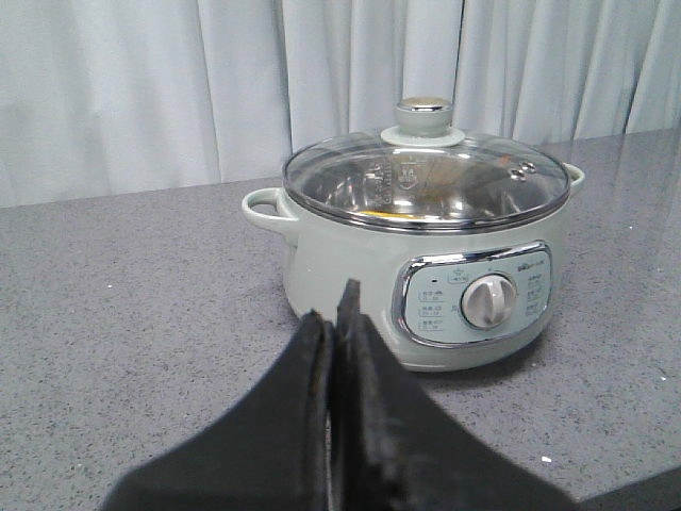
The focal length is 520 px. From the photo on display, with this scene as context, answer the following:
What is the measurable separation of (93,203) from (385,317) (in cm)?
55.5

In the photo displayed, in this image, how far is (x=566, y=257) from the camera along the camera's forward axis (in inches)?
23.11

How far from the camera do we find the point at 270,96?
790 millimetres

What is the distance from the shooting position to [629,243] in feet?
2.009

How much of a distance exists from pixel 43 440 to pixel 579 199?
0.680 meters

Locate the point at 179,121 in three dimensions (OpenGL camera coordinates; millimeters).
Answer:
(-238, 161, -769)

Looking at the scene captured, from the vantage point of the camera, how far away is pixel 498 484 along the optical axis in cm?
5.9

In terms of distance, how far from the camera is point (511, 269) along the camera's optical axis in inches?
14.36

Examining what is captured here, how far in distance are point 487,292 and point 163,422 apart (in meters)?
0.250

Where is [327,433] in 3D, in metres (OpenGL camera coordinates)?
(-0.003, -0.036, -0.094)

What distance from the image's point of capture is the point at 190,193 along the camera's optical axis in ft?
2.585

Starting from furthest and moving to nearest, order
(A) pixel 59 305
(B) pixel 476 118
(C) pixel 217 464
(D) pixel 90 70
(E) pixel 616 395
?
(B) pixel 476 118
(D) pixel 90 70
(A) pixel 59 305
(E) pixel 616 395
(C) pixel 217 464

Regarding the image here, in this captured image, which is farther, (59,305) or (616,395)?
(59,305)

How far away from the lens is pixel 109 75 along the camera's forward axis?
0.716 meters

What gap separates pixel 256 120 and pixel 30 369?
48.1 centimetres

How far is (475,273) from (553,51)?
69.3cm

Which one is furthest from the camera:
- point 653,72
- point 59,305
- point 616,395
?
point 653,72

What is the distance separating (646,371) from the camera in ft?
1.369

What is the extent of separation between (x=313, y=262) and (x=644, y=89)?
0.887m

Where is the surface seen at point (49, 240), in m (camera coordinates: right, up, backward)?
(-0.363, -0.010, -0.655)

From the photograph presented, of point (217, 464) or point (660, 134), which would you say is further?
point (660, 134)

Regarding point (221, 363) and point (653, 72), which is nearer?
point (221, 363)

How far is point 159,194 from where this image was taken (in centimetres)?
79.1
